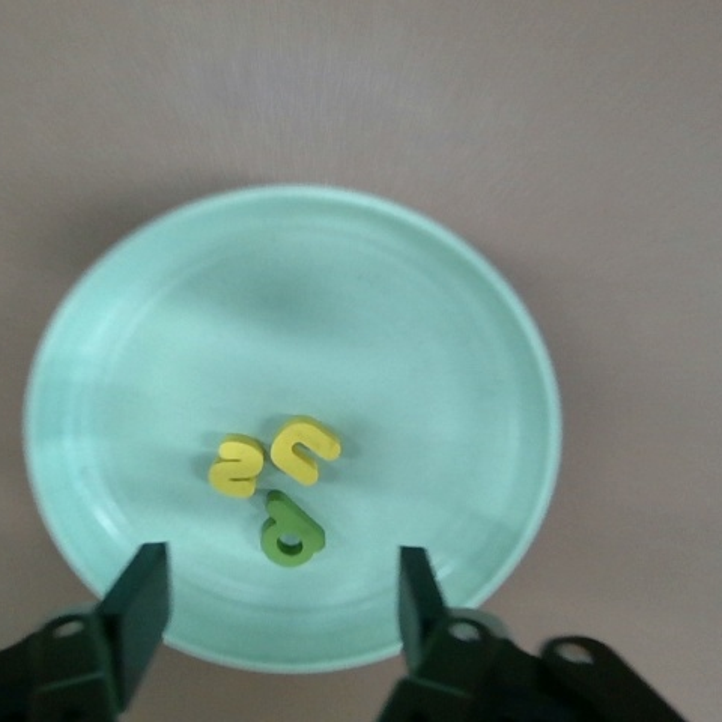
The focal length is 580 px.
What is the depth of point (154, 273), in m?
0.208
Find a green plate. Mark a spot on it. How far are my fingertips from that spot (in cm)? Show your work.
Where the fingertips would meet: pixel (287, 575), depth ~ 16.4 cm
Green plate: pixel (259, 307), depth ~ 22.2 cm
Forward = object depth - fingertip depth = 22.2 - 16.4 = 5.8 cm
Right of the fingertips ~ -1.4 cm
Down from the fingertips ~ -8.1 cm
Total distance = sqrt(forward**2 + right**2 + down**2) = sqrt(5.8**2 + (-1.4)**2 + (-8.1)**2) = 10.1 cm
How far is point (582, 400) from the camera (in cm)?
24.2
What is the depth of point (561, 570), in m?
0.267
